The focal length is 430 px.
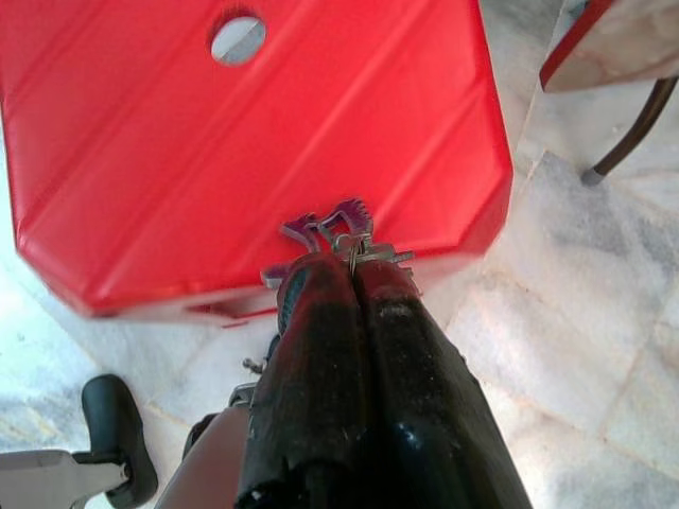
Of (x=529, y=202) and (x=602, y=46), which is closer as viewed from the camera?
(x=602, y=46)

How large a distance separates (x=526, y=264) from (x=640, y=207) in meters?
0.202

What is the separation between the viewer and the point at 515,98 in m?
0.668

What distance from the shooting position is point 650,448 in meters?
0.632

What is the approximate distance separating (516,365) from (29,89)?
0.650 meters

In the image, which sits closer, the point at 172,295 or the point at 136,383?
the point at 172,295

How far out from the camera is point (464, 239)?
222 millimetres

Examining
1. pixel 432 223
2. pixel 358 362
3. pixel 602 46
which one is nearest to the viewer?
pixel 358 362

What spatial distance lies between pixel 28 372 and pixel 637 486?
91.9cm

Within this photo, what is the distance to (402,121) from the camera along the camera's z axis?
0.741 ft

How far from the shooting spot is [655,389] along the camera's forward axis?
63.8 centimetres

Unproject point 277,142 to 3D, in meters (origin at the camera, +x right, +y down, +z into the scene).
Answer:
(-0.031, -0.058, 0.227)

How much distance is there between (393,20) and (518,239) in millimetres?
500

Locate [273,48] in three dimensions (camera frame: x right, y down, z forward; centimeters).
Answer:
(-3.4, -11.0, 23.1)

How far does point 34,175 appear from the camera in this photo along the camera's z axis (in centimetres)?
23.0

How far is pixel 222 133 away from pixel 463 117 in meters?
0.128

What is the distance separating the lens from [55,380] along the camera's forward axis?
0.638m

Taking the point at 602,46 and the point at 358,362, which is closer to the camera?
the point at 358,362

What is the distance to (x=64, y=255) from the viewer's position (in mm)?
227

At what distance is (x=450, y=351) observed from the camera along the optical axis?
62 mm

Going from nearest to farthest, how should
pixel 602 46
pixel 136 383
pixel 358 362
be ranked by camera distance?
pixel 358 362 < pixel 602 46 < pixel 136 383

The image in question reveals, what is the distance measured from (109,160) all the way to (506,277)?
572 millimetres

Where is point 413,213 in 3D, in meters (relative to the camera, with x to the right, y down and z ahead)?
(0.039, -0.020, 0.222)
